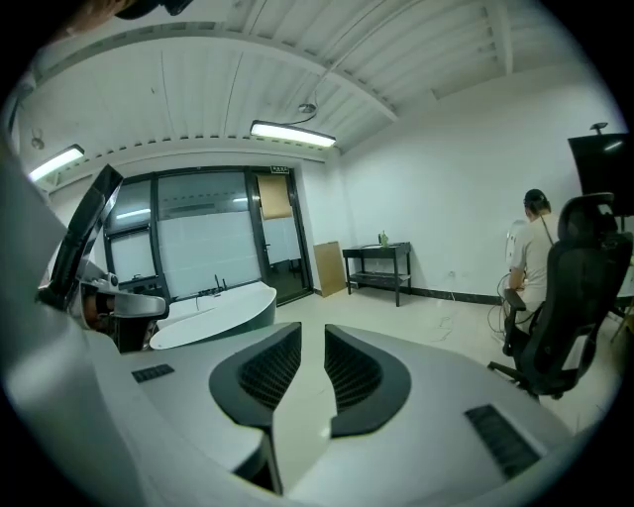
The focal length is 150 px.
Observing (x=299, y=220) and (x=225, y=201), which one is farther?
(x=299, y=220)

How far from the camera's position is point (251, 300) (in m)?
1.355

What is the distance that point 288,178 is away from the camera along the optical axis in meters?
2.737

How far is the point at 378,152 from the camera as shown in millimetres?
2043

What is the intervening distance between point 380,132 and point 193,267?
3.569 metres

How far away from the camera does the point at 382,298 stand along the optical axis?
218.2 centimetres

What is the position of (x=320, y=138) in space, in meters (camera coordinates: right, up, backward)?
(0.066, 1.497, -1.703)

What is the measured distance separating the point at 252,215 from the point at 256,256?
703mm

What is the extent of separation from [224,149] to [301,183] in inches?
55.77

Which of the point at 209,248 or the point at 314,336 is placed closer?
the point at 314,336

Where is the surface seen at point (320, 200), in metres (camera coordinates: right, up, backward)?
(0.095, 0.968, -2.760)

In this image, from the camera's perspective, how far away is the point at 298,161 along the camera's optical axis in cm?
253.2

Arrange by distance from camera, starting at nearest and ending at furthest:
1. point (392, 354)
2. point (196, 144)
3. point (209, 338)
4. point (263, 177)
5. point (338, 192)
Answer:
1. point (392, 354)
2. point (209, 338)
3. point (196, 144)
4. point (263, 177)
5. point (338, 192)

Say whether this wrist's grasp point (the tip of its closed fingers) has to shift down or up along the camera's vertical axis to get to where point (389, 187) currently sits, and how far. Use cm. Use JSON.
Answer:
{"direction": "up", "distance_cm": 103.2}

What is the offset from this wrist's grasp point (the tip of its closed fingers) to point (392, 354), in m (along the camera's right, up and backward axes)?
(0.046, 0.001, 0.044)

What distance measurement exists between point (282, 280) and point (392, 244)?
6.454 ft

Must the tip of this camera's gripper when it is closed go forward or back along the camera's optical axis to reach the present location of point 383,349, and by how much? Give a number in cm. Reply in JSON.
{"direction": "back", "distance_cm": 3.8}

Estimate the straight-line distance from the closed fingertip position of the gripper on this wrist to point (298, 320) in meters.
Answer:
2.132

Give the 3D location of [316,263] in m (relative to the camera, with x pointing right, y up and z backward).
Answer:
(0.018, -0.222, -2.631)

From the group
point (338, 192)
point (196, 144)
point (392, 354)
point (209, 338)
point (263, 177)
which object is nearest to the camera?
point (392, 354)

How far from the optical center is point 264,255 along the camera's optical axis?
245.4 centimetres

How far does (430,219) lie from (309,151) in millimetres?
2369

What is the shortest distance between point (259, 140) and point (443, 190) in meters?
2.776

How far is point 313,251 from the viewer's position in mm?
2668

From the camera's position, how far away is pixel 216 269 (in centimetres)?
205.7

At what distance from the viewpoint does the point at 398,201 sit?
2003 millimetres

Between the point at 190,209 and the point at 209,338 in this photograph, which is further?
the point at 190,209
